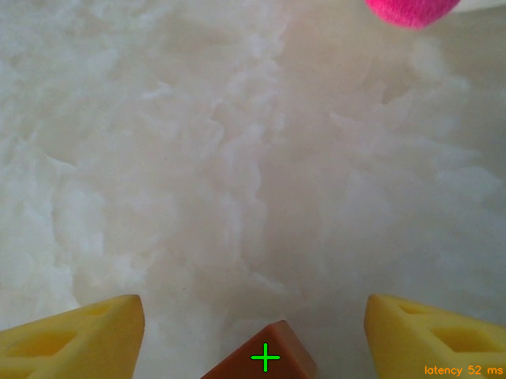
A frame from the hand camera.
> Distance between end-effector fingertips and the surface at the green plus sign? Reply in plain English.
Distance from the fingertips to the surface at the green plus sign: 1.3 centimetres.
